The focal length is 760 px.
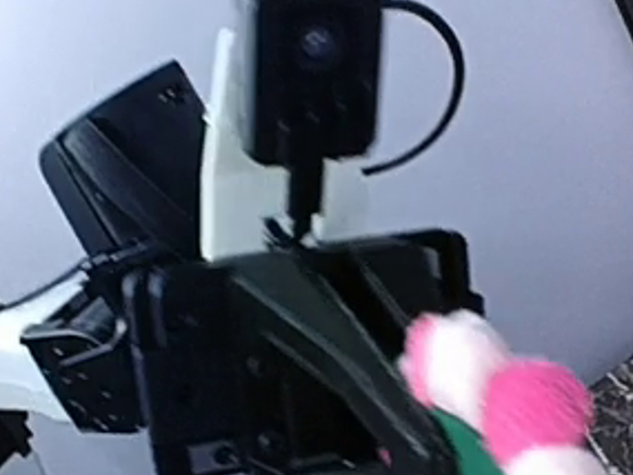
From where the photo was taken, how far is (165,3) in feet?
2.27

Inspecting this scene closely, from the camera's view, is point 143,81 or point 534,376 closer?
point 534,376

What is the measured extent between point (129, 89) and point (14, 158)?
0.48 metres

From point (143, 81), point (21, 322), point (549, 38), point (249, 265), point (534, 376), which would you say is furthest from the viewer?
point (549, 38)

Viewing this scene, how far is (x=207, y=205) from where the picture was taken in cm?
21.8

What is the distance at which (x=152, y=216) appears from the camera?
10.67 inches

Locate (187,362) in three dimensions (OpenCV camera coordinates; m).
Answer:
(-0.034, 0.033, 0.195)

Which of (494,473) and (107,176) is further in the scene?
(107,176)

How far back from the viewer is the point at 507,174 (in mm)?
785

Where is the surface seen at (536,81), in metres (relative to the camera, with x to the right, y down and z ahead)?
(0.233, -0.168, 0.777)

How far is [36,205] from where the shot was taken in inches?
27.64

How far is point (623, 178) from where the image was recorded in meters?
0.81

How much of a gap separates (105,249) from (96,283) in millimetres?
22

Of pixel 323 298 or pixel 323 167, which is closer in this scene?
pixel 323 298

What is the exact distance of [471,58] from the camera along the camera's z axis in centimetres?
75.8

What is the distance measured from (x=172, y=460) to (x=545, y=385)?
4.96 inches

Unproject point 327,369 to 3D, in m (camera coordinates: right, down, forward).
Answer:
(0.002, 0.027, 0.156)

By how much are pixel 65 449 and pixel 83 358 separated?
1.545ft

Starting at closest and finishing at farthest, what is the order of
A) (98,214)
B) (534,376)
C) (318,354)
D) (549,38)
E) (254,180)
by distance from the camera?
(534,376) → (318,354) → (254,180) → (98,214) → (549,38)

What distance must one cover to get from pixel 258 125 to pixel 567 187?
26.60 inches

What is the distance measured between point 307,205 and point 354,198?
0.02 meters

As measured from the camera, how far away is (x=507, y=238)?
796 millimetres

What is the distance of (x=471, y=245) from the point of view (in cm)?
79.0
